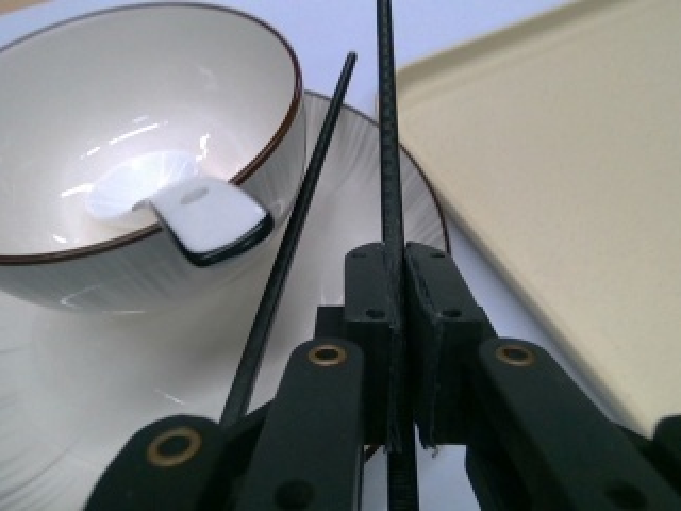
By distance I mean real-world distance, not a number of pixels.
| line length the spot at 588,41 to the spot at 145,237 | 255 millimetres |
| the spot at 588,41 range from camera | 248 millimetres |
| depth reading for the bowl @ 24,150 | 159 millimetres |
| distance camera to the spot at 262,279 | 176 millimetres |
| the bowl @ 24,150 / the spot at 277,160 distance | 98 millimetres |
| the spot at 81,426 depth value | 152 millimetres |
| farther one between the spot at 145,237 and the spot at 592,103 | the spot at 592,103 |
